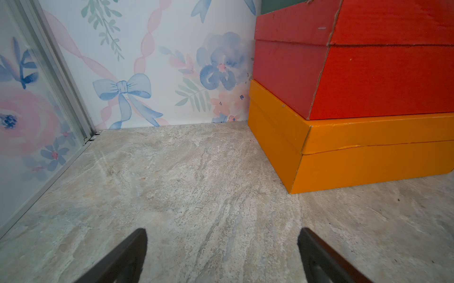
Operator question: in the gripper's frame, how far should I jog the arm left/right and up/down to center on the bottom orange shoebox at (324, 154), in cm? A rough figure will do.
The gripper should go 14 cm to the right and 2 cm down.
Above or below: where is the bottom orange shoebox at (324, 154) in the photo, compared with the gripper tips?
In the photo, the bottom orange shoebox at (324, 154) is above the gripper tips.
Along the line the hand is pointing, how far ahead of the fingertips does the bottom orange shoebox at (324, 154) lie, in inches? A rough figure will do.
5 in or so.
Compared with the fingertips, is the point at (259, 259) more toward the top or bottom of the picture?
The point at (259, 259) is closer to the bottom edge than the fingertips.
